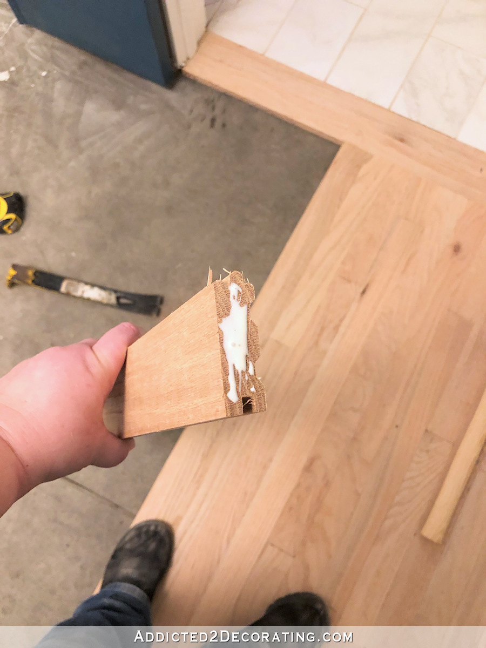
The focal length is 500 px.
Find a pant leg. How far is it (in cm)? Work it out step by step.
Location: (113, 607)
Edge pixels: (58, 624), (149, 601)
Size in pixels = sqrt((149 - 58)^2 + (624 - 601)^2) = 94 px
Real size: about 12.3 cm
Distance = focal length * real size / size in pixels = 500 * 12.3 / 94 = 65.4 cm
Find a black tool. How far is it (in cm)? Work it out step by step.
Location: (84, 290)
Edge pixels: (9, 272), (159, 307)
Size in pixels = sqrt((159 - 9)^2 + (307 - 272)^2) = 154 px
Real size: about 25.0 cm
Distance = focal length * real size / size in pixels = 500 * 25.0 / 154 = 81.2 cm
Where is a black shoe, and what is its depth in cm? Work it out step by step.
Location: (296, 611)
Edge pixels: (251, 624), (326, 608)
Size in pixels = sqrt((326 - 251)^2 + (624 - 608)^2) = 77 px
Real size: about 10.7 cm
Distance = focal length * real size / size in pixels = 500 * 10.7 / 77 = 69.5 cm
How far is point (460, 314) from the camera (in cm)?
79.1
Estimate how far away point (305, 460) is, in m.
0.749
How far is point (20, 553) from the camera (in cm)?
74.9
